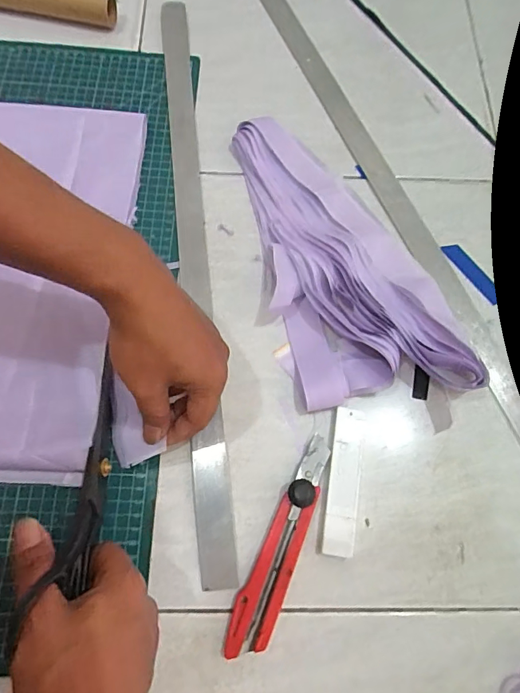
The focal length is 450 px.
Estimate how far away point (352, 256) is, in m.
0.408
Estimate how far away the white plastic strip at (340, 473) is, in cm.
36.7
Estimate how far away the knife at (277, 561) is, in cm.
35.0
